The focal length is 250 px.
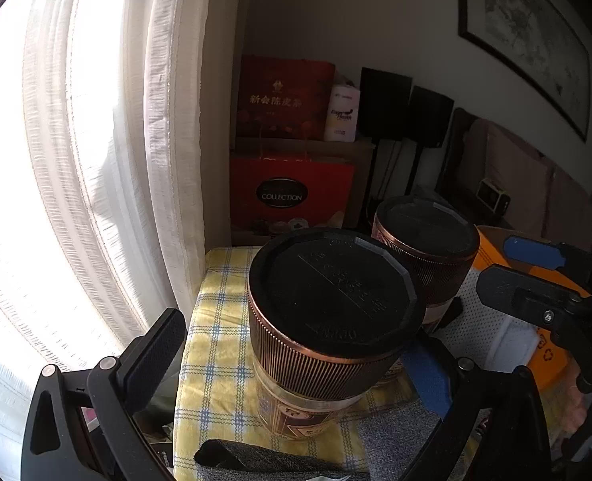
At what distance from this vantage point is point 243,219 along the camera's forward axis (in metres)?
0.572

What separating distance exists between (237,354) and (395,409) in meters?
0.149

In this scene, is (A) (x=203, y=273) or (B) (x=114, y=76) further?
(A) (x=203, y=273)

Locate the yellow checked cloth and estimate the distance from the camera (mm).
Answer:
[217,342], 217 mm

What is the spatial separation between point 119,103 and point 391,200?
25.9cm

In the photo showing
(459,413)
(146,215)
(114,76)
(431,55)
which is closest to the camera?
(459,413)

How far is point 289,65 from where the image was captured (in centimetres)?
46.1

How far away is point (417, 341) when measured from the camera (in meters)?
0.081

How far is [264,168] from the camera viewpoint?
19.98 inches

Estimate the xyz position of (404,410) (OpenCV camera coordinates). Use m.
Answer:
(0.085, 0.130, 0.143)

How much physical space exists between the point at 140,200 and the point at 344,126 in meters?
0.555

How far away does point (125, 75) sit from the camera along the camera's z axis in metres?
0.159

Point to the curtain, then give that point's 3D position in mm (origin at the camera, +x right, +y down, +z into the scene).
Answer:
(129,183), at (-171, -59, 207)

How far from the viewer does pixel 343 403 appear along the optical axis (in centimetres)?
8.2

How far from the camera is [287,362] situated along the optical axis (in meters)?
0.068

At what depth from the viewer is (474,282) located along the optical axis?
8.40 inches

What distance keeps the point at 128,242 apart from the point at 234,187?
1.070 feet

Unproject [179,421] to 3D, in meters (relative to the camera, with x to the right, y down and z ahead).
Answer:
(-0.097, 0.154, 0.148)

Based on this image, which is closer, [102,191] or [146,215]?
[102,191]
